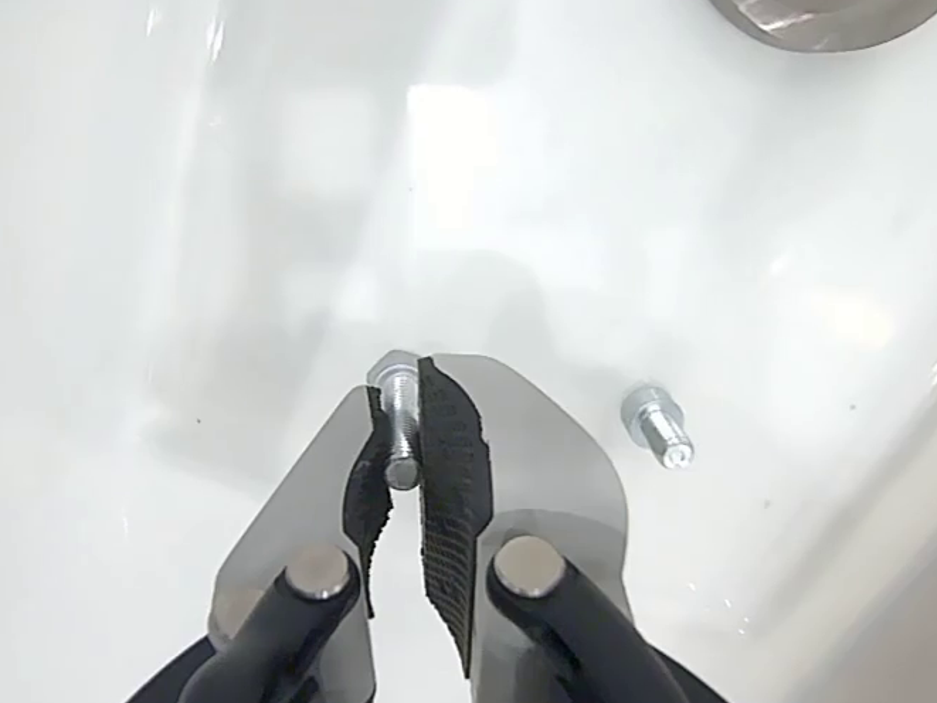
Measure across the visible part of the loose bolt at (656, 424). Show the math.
Real span ≈ 2.0 cm
Edge pixels: (635, 390), (684, 468)
Apparent span = √((684 − 635)² + (468 − 390)²) = 92 px
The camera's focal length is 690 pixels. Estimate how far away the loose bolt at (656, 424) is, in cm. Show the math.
Depth = focal length × real span / apparent span = 690 × 2.0 / 92 = 15.0 cm
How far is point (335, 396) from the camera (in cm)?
15.3
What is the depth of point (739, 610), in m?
0.185
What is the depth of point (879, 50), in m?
0.122
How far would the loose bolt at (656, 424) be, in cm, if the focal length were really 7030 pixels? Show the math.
Depth = focal length × real span / apparent span = 7030 × 2.0 / 92 = 152.8 cm
